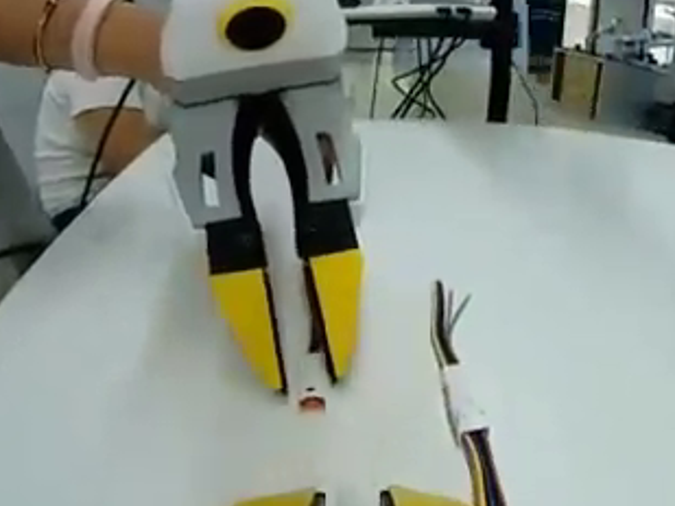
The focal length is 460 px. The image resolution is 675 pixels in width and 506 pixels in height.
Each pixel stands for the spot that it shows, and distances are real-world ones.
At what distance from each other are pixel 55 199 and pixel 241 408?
30.74 inches

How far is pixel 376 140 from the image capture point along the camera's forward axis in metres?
0.484

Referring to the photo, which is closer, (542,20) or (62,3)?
(62,3)

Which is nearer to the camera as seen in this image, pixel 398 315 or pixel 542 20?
pixel 398 315

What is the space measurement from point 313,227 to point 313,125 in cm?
4.5

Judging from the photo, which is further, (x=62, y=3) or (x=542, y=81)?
(x=542, y=81)

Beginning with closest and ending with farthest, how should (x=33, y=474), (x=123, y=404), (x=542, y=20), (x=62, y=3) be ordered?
1. (x=33, y=474)
2. (x=123, y=404)
3. (x=62, y=3)
4. (x=542, y=20)

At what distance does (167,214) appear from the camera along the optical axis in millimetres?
328

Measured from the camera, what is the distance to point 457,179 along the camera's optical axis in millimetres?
375

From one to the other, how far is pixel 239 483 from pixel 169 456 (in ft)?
0.095

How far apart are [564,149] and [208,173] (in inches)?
17.36

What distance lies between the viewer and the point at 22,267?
27.7cm

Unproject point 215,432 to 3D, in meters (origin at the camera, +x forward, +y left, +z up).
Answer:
(0.155, 0.045, -0.065)

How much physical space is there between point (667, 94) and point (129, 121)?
505.1cm

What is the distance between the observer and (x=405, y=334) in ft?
0.666

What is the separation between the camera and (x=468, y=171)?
39.9 cm

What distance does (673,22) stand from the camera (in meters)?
4.022

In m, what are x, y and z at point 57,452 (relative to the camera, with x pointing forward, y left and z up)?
(0.141, 0.108, -0.074)

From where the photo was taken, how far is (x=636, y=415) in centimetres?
15.0

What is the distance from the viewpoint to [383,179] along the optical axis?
14.74 inches

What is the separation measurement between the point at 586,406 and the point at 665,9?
6.460m

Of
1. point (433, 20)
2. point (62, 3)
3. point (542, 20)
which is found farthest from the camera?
point (542, 20)

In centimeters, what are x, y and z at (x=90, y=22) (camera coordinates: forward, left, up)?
(23.7, 15.6, 15.0)
